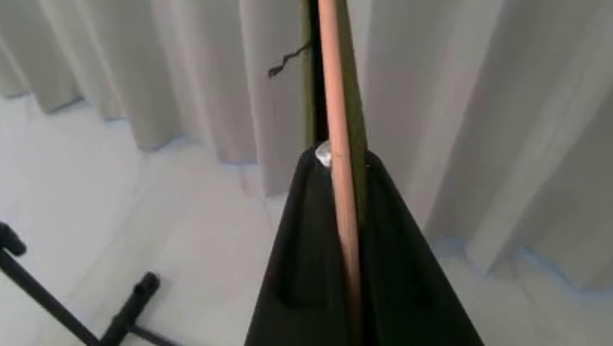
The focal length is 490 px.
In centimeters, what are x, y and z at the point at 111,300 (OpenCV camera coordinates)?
(-46.8, 30.3, 115.0)

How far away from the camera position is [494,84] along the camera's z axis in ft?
2.648

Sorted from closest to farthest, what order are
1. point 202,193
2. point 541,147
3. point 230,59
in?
point 541,147 < point 230,59 < point 202,193

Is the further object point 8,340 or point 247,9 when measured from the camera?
point 8,340

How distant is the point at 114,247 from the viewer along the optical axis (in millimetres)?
1233

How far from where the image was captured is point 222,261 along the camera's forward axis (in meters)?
1.208

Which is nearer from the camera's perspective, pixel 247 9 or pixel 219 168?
pixel 247 9

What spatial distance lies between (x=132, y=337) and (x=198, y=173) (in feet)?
1.551

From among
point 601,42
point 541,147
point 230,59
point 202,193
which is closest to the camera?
point 601,42

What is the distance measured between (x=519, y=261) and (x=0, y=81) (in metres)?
1.595

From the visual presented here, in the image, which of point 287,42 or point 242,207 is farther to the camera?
point 242,207

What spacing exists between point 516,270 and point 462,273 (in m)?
0.132

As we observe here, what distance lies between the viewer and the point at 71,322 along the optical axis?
0.927 m

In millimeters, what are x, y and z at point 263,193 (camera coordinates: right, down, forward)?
(-116, 54, 1309)

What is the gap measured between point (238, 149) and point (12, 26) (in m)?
0.677

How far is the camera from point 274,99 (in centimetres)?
107.2

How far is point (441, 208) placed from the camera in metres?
1.055

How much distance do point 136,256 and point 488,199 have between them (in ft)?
2.781

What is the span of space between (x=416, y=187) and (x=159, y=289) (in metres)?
0.657

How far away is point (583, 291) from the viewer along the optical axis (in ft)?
3.782

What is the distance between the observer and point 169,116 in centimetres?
134.4

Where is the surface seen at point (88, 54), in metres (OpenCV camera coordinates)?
(-0.580, -0.316, 1.272)

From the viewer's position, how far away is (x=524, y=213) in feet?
3.197
